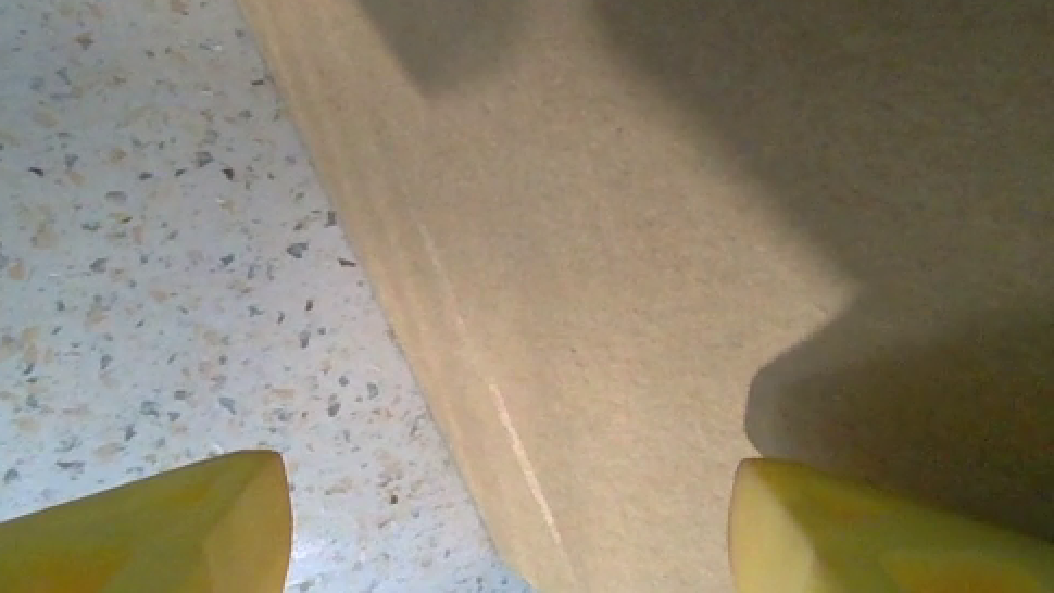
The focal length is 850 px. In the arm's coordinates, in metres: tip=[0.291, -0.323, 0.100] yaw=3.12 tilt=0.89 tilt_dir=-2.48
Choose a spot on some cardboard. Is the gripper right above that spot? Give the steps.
Cardboard: pixel (722, 24)
Going straight down, the gripper lands at: (187, 388)
Error right in the image ~ -0.001 m
Error up in the image ~ 0.048 m
Image right, in the arm's axes = (cos(yaw), sin(yaw)) = (cos(3.12), sin(3.12)) = (-1.000, 0.022)
Image up, in the arm's axes = (-sin(yaw), cos(yaw)) = (-0.022, -1.000)
Move = error right * image right + error up * image up = -0.001 * (-1.000, 0.022) + 0.048 * (-0.022, -1.000) = (0.000, -0.048) m
New position = tip + move = (0.291, -0.323) + (0.000, -0.048) = (0.291, -0.371) m
Length of the move = sqrt(0.000**2 + (-0.048)**2) = 0.048 m
Lined up (within 0.02 m)? 0.048 >= 0.02, so no
